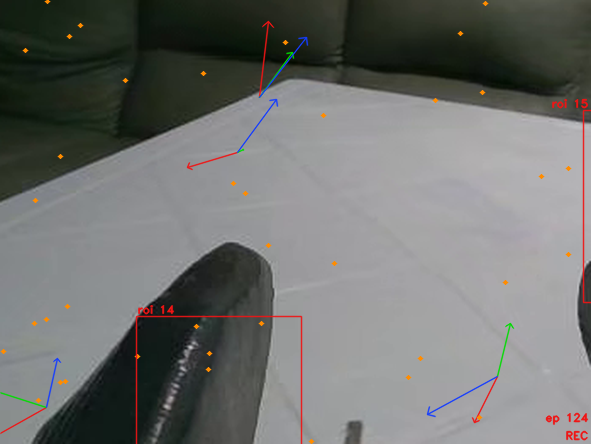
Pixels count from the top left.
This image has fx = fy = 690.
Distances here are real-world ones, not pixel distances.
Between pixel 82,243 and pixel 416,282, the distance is 17.2 cm.
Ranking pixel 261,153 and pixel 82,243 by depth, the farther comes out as pixel 261,153.
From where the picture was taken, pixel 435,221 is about 43.8 cm away.
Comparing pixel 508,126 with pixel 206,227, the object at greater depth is pixel 508,126.
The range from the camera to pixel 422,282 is 35.3 cm.
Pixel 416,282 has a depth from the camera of 35.3 cm.
